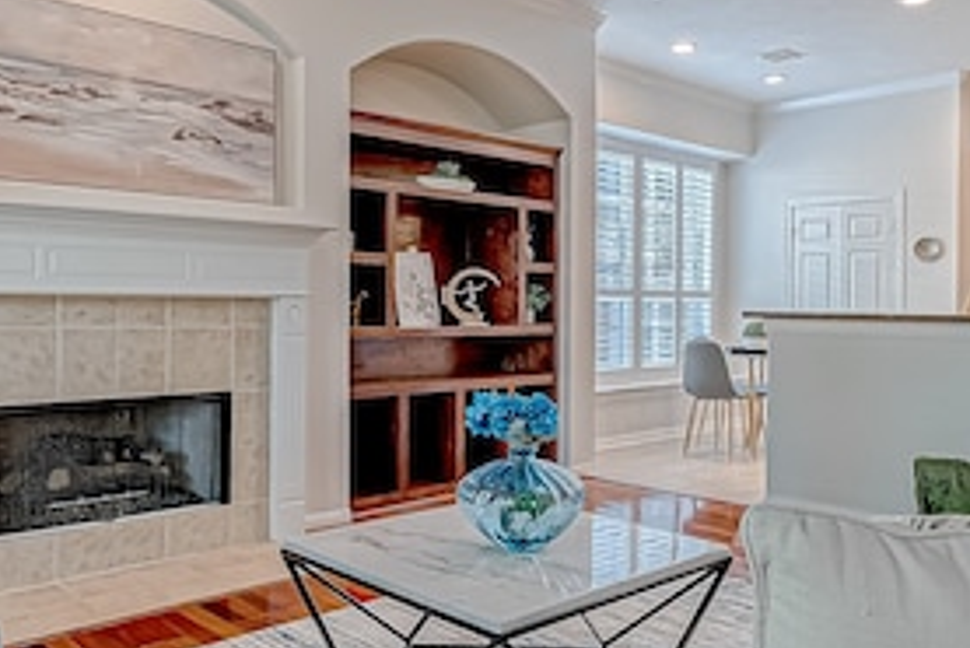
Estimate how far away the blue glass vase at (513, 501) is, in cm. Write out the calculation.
Endpoints: (483, 463), (558, 538)
True size ≈ 27.3 cm
Apparent size = √((558 - 483)² + (538 - 463)²) = 106 px
Focal length ≈ 920 px
Distance = focal length × true size / apparent size = 920 × 27.3 / 106 = 236.9 cm
